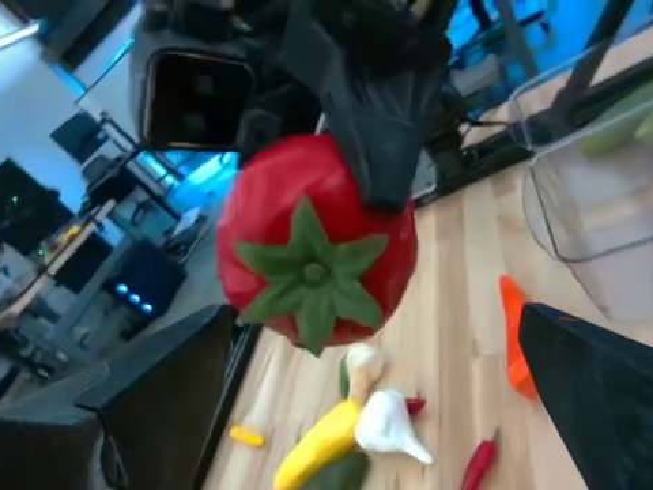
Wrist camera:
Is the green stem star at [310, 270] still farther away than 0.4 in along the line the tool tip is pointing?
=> yes
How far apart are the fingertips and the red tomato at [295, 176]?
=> roughly 49 mm
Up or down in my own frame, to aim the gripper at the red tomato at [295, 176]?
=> up
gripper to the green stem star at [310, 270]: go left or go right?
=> left
